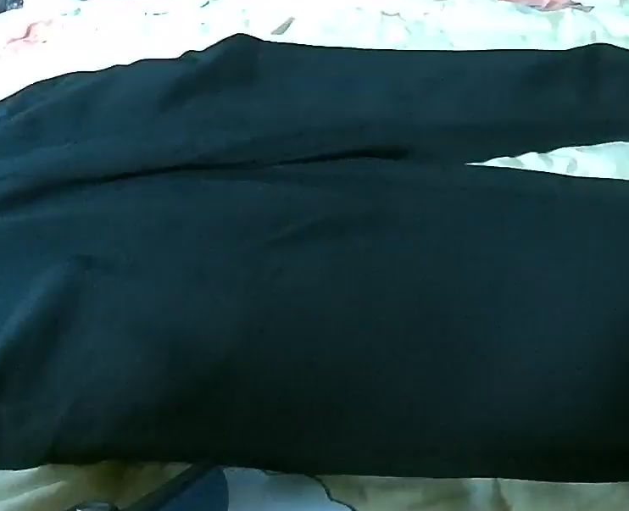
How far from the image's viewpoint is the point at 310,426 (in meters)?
0.188

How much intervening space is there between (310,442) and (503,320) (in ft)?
0.247

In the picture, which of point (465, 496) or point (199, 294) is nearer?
point (465, 496)

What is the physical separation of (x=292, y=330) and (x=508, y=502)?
0.289 ft

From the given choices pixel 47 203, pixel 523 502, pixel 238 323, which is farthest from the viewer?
pixel 47 203

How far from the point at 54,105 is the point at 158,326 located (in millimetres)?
196

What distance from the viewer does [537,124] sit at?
325mm

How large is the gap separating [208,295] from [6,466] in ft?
0.309

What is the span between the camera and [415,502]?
17.5 cm

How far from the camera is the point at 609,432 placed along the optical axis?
0.572 feet

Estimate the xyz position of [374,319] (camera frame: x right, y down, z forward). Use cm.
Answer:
(2.0, 2.1, 20.9)

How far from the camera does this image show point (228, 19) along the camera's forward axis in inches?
21.95

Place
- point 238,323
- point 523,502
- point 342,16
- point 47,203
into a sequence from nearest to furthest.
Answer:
point 523,502 → point 238,323 → point 47,203 → point 342,16

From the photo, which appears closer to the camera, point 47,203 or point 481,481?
point 481,481

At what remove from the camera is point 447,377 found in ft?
0.630

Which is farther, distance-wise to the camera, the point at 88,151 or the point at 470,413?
the point at 88,151

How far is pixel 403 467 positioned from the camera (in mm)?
179

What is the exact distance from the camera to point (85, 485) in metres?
0.189

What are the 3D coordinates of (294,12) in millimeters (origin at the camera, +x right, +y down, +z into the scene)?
(-25, -224, 557)

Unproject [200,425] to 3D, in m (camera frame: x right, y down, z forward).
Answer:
(-0.036, 0.051, 0.189)

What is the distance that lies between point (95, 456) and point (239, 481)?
0.156 feet

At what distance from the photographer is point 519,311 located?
205 millimetres

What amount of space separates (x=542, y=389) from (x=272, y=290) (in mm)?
97
